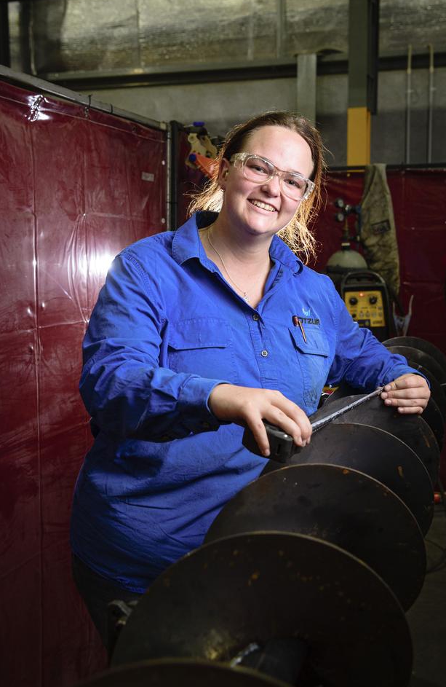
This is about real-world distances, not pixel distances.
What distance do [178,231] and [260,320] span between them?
0.83 ft

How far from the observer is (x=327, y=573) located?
742mm

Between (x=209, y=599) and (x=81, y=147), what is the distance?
2.53 meters

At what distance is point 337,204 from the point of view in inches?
168

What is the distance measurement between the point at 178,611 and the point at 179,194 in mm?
3313

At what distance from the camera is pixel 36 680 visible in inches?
95.3

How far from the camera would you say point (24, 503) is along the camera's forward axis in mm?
2504

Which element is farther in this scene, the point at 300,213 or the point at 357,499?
the point at 300,213

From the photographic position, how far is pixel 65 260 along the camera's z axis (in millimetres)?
2785

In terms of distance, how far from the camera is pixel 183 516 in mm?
1203

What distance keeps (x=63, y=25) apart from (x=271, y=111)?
7067 mm

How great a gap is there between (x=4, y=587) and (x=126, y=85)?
250 inches

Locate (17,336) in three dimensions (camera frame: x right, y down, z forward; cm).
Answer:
(-77, -3, 249)

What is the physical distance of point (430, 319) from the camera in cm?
452

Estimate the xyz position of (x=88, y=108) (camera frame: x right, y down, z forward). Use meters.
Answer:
(-0.60, -1.04, 2.95)

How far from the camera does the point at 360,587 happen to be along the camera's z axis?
75cm

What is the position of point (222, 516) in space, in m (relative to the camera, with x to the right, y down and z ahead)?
(0.00, 0.25, 0.96)

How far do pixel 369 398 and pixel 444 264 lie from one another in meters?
3.29

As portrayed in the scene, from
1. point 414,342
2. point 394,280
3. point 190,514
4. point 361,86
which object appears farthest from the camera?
point 361,86

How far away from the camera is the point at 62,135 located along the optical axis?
2.77 metres

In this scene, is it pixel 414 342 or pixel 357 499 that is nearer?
pixel 357 499

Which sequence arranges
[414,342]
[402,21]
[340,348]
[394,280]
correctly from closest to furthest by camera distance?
[340,348], [414,342], [394,280], [402,21]

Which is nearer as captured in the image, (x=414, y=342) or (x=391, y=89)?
(x=414, y=342)
